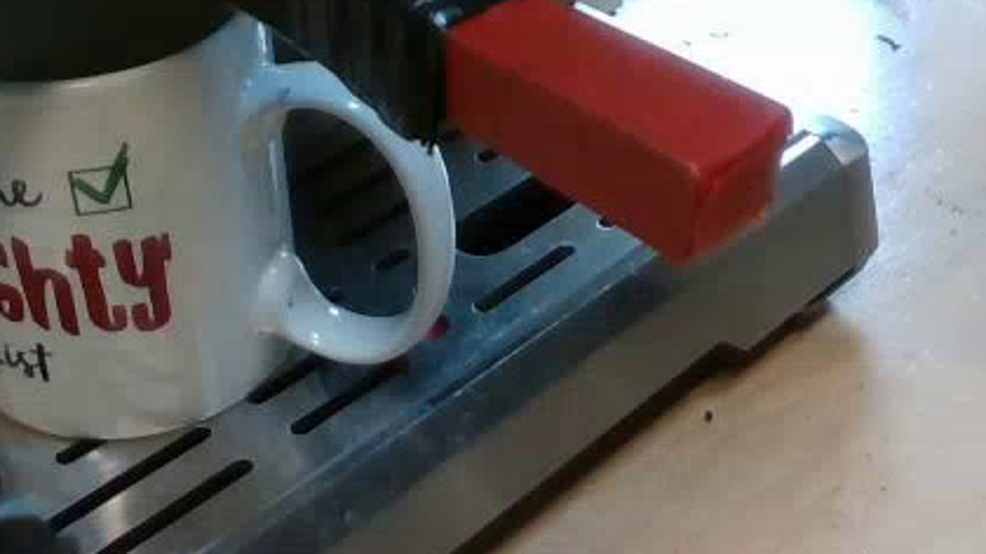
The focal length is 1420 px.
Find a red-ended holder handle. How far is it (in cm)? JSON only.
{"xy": [656, 142], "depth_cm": 17.6}
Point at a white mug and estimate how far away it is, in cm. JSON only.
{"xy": [88, 113], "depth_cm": 27.3}
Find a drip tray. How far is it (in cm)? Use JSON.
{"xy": [250, 536], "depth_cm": 30.8}
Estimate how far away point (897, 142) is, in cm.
52.6
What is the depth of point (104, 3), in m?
0.317
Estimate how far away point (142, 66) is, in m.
0.274
